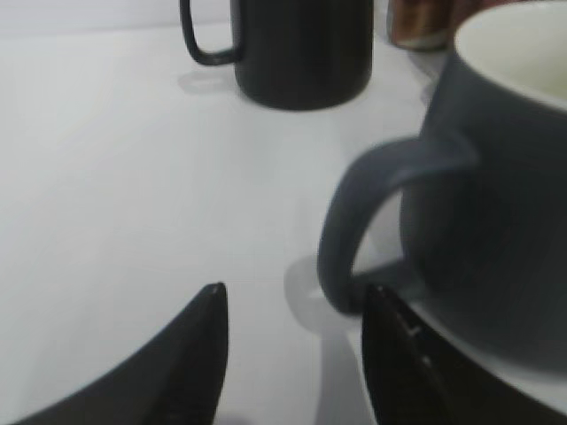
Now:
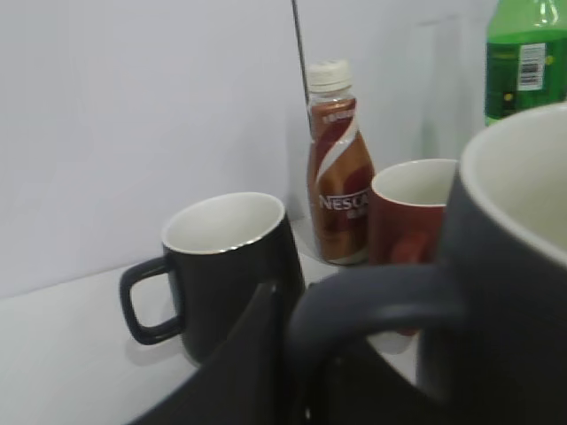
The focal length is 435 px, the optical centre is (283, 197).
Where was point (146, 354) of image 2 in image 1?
[198, 88]
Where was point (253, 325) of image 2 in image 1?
on the gripper
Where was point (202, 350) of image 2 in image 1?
[256, 80]
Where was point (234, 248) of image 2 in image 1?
out of view
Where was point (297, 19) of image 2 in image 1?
out of view
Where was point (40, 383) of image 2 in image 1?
[95, 94]
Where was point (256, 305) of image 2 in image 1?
on the gripper
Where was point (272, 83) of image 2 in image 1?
out of view
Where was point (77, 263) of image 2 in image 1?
[134, 11]
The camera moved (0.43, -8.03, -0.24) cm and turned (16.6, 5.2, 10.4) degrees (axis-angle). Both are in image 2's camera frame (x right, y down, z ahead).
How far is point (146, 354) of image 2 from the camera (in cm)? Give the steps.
In image 1: (198, 88)
Lens distortion: small
Without the rotation = (198, 88) rotated by (-16.6, -5.2, -10.4) degrees = (152, 235)
Parallax in y = 235 - 354 = -119 px
Pixels from centre = 235 - 197 = 38 px
Depth = (focal length * move down - pixels from centre * move ahead) / parallax = (435 * (-8.03) - 38 * (-0.24)) / (-119) = (-3493.05 - (-9.12)) / (-119) = -3483.93 / (-119) = 29.3 cm
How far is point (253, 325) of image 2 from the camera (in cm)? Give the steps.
In image 1: it moves with the camera, so can't triangulate
Depth by eye ~ 9.2 cm
